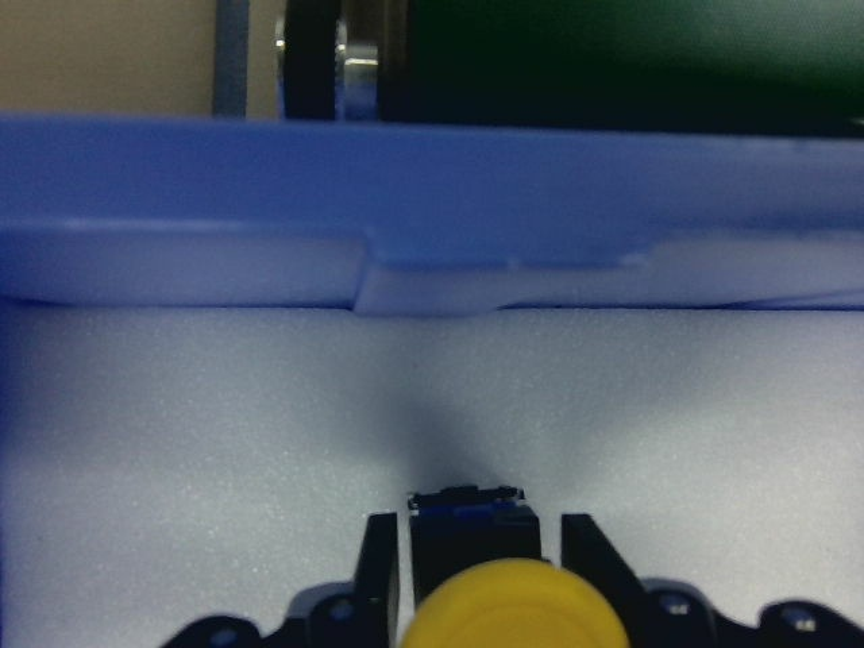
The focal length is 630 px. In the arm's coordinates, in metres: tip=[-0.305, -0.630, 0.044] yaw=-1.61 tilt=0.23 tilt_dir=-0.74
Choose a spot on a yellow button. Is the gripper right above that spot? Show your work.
Yellow button: pixel (515, 601)
Spot straight below the gripper: (481, 550)
Error right in the image ≈ -0.004 m
Error up in the image ≈ 0.005 m (as if seen from straight overhead; perspective puts the point's pixel below the landing spot)
Image right, in the arm's axes = (cos(yaw), sin(yaw)) = (cos(-1.61), sin(-1.61)) = (-0.039, -0.999)
Image up, in the arm's axes = (-sin(yaw), cos(yaw)) = (0.999, -0.039)
Move = error right * image right + error up * image up = -0.004 * (-0.039, -0.999) + 0.005 * (0.999, -0.039) = (0.005, 0.004) m
Target = tip + move = (-0.305, -0.630) + (0.005, 0.004) = (-0.300, -0.626) m
Length of the move = sqrt(0.005^2 + 0.004^2) = 0.006 m
Lined up (within 0.02 m)? 0.006 < 0.02, so yes
